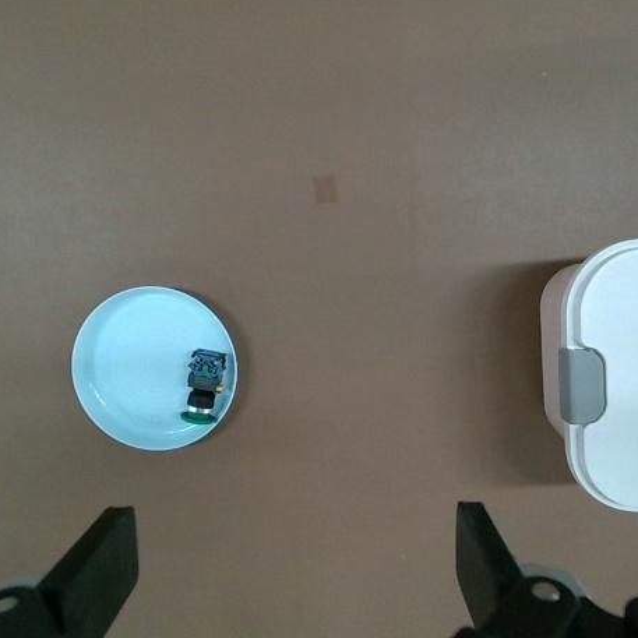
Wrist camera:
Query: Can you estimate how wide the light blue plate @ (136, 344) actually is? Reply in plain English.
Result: The estimated width of the light blue plate @ (136, 344) is 0.185 metres.
